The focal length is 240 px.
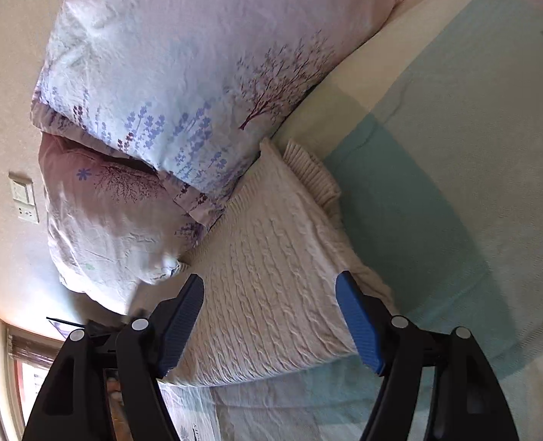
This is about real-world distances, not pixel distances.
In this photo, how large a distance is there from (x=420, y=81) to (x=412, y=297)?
14.7cm

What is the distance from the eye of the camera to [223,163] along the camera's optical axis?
0.935 feet

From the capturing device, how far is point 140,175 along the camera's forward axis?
1.063ft

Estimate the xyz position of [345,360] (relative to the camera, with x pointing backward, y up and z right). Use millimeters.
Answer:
(-139, -98, 52)

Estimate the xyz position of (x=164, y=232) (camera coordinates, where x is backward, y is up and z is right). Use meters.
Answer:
(-0.361, -0.021, -0.177)

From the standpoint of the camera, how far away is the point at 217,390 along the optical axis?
246 millimetres

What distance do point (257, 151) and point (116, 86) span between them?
0.181m

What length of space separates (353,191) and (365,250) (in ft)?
0.147

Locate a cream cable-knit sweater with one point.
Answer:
(271, 273)

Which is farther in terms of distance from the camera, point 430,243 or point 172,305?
point 430,243

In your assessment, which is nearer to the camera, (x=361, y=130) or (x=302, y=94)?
(x=361, y=130)

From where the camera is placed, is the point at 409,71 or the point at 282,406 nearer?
the point at 409,71

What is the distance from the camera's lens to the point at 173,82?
186mm

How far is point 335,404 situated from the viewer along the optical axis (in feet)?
0.428

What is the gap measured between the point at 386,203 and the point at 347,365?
0.116 meters

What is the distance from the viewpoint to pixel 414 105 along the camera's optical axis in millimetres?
125

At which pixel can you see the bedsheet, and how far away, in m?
(443,159), 0.109 m

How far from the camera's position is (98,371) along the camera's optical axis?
6.1 centimetres

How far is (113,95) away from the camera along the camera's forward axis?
17.8 centimetres

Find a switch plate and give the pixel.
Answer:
(23, 201)
